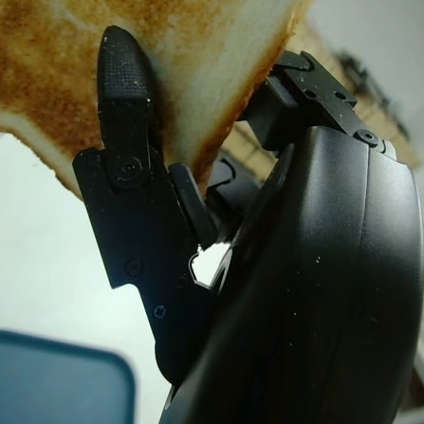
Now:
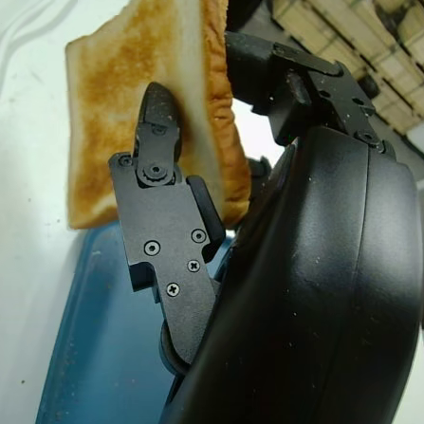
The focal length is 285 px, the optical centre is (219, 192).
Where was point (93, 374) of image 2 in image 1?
out of view
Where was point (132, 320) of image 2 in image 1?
out of view
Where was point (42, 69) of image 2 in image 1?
out of view
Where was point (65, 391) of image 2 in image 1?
out of view
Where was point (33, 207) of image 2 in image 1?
out of view
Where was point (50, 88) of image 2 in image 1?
out of view
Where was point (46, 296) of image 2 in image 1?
out of view
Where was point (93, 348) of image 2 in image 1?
out of view
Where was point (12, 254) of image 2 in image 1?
out of view
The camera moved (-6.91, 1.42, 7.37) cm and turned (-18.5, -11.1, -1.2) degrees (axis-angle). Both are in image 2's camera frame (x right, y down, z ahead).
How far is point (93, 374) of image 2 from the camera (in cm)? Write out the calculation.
Same point in image 1: out of view, so can't triangulate
Estimated depth ≈ 17.6 cm
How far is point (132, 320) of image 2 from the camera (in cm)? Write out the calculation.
Same point in image 1: out of view, so can't triangulate
Estimated depth ≈ 20.2 cm
